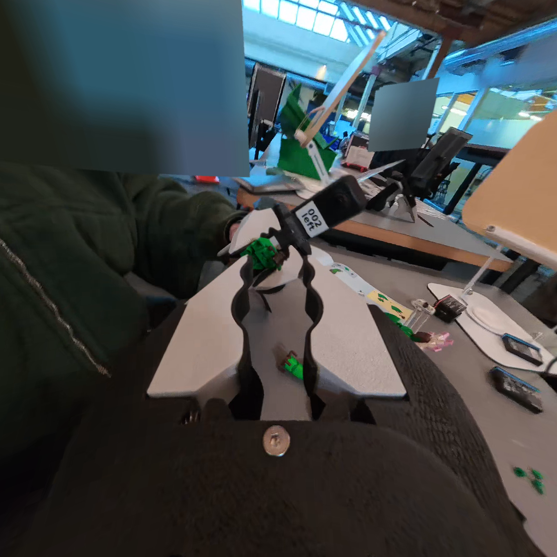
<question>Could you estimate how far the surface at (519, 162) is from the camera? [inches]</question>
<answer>17.1</answer>
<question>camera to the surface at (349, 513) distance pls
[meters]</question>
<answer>0.041</answer>
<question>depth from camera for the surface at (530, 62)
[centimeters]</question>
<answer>404.7</answer>
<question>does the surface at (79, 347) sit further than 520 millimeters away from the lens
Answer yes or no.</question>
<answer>no</answer>
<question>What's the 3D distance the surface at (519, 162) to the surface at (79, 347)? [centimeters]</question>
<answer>72.5</answer>
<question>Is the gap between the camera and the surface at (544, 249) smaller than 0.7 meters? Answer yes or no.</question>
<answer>yes</answer>
